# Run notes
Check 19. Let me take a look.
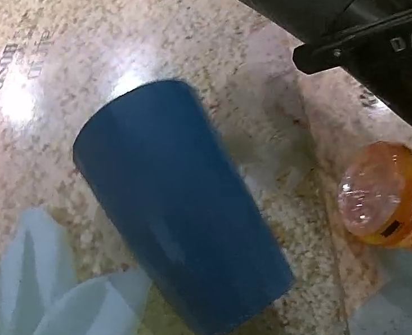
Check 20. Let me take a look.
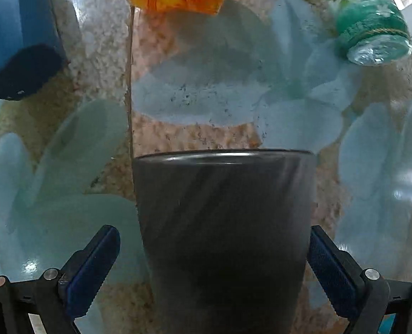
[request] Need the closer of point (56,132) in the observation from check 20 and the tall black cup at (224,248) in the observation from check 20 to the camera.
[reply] The tall black cup at (224,248) in the observation from check 20.
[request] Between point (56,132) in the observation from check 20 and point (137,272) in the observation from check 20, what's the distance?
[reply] About 11.1 cm.
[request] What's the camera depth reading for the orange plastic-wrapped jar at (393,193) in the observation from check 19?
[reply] About 16.0 cm.
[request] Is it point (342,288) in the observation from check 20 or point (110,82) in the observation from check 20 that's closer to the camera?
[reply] Point (342,288) in the observation from check 20.
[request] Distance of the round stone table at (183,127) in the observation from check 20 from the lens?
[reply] About 13.0 cm.
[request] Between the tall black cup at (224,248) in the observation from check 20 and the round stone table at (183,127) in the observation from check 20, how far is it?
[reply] About 8.5 cm.
